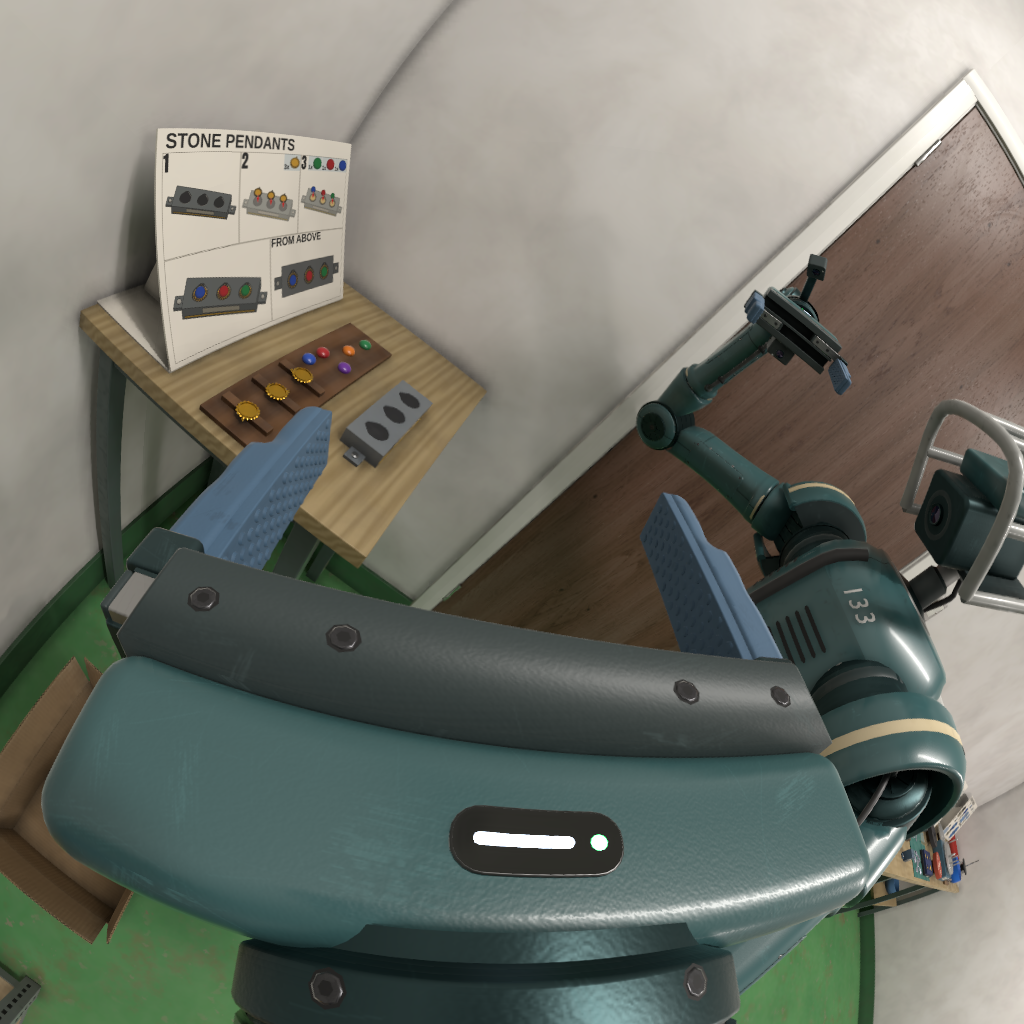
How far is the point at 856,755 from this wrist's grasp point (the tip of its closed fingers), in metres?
0.33

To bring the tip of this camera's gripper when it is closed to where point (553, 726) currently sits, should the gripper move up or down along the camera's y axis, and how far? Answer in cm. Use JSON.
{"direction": "down", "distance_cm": 3.8}

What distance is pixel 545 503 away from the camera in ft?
3.45

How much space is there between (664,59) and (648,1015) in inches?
37.50

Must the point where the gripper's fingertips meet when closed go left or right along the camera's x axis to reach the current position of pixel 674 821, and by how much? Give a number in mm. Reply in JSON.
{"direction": "right", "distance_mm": 24}

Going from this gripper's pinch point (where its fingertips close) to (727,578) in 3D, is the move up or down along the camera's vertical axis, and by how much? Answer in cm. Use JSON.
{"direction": "down", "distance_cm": 3.0}

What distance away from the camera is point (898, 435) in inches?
29.81

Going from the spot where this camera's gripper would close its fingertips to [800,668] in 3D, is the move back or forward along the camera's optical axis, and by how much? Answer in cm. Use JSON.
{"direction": "forward", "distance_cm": 23.8}

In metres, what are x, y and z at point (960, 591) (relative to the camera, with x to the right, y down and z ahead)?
(0.413, 0.073, 0.291)

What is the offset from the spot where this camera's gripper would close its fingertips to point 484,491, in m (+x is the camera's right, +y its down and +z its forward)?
(-0.058, -0.036, 0.930)

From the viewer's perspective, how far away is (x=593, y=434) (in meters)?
0.93

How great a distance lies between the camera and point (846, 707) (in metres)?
0.29

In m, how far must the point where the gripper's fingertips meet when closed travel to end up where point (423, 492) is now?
0.99

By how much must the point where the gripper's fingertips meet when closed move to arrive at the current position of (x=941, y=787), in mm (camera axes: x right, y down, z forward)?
(385, 255, 88)

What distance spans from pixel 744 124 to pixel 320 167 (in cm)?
70.4

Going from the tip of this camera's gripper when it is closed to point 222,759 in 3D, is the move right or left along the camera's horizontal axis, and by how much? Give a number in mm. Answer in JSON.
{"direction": "left", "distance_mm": 25}

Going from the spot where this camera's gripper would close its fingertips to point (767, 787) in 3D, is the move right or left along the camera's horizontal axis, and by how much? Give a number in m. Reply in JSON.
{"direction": "right", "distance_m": 0.041}

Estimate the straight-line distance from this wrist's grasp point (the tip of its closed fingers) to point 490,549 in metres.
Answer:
1.02

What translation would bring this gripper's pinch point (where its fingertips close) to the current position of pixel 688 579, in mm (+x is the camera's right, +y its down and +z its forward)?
(55, 31, -26)

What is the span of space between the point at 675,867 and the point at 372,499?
566mm
